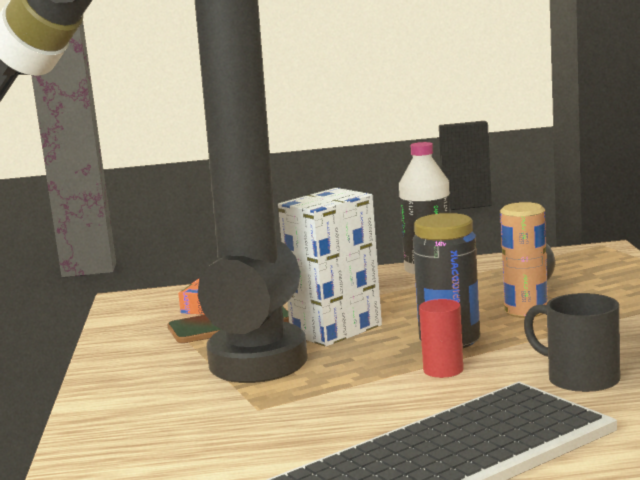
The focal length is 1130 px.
> How far away does the jar seen at (448,267) sit from the point where this was shot, in feet? Leave out the unit.
4.2
> Quick one: the mug seen at (579,340) nearer the lens than point (196,314)?
Yep
> What's the distance to the cylinder seen at (441,338) from the camera position, in feet? Leave out the unit.
4.0
> So how far away from us is the can seen at (523,257) in this picture, in feet? Leave out the unit.
4.4
> Measure the mug seen at (579,340) to point (196,314), straight line. (in feet) Leave out the unit.
1.8
> Point (493,212) is it farther from camera than point (546,370)?
Yep
> Which of these is closer to the viewer: point (430,180) or point (55,285)?
point (430,180)
> Please compare point (535,206) and point (77,137) and say which is nearer to the camera.
point (535,206)
